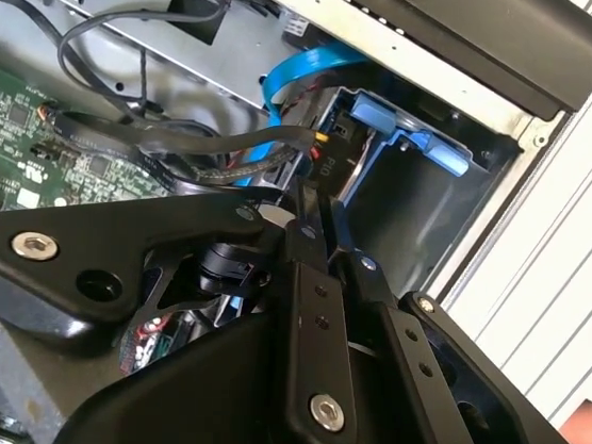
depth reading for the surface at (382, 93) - 6.2 inches
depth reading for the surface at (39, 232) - 2.9 inches
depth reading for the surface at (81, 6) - 7.8 inches
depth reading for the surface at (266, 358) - 3.1 inches
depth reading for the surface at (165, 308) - 4.1 inches
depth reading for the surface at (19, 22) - 11.0 inches
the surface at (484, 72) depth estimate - 5.6 inches
